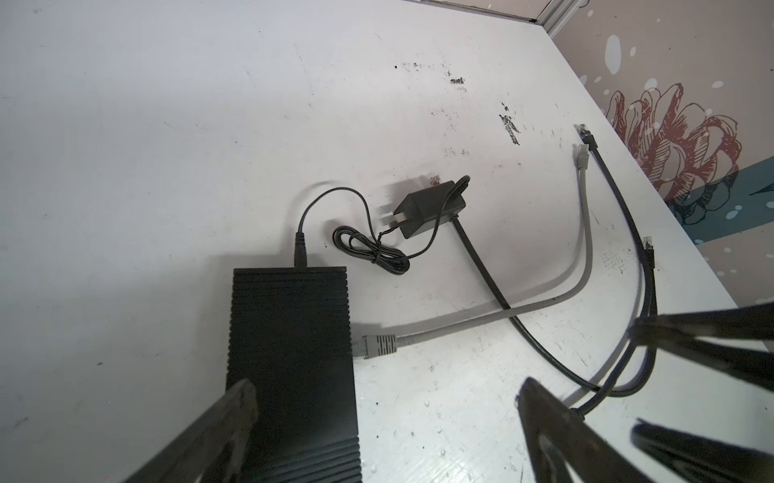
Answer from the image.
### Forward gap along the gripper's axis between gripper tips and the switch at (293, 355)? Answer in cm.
4 cm

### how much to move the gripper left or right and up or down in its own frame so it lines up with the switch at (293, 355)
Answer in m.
Left by 0.05 m, down by 0.03 m

